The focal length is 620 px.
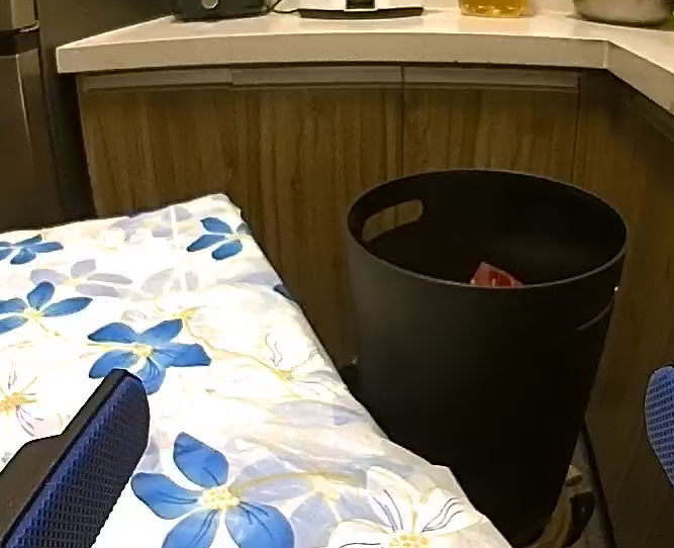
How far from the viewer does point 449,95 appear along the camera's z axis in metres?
0.96

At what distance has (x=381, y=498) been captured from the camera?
1.072ft

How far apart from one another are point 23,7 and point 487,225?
0.85 meters

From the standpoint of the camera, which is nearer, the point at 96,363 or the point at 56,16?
the point at 96,363

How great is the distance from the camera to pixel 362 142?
1.02 metres

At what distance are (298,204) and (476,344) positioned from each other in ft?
2.40

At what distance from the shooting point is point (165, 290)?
548mm

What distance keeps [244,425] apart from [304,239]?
76.1 cm

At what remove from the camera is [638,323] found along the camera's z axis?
81.4cm

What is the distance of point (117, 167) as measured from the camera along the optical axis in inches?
43.79

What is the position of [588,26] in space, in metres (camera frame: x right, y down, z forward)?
(0.490, -0.479, 1.063)

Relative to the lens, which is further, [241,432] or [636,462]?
[636,462]

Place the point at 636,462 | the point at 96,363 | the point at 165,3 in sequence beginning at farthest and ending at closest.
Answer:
1. the point at 165,3
2. the point at 636,462
3. the point at 96,363

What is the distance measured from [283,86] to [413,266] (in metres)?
0.53

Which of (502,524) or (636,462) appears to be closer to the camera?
(502,524)

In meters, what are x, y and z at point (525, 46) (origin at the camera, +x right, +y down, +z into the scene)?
(0.294, -0.355, 0.884)

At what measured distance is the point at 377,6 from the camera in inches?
43.93

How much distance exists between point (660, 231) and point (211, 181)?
75.7 cm

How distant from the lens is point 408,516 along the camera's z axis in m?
0.32

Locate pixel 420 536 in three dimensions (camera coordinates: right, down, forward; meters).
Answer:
(0.041, 0.140, 0.303)

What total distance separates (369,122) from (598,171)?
0.40m

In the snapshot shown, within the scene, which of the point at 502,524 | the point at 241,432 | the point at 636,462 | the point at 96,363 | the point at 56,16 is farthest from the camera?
the point at 56,16

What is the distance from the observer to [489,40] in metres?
0.89
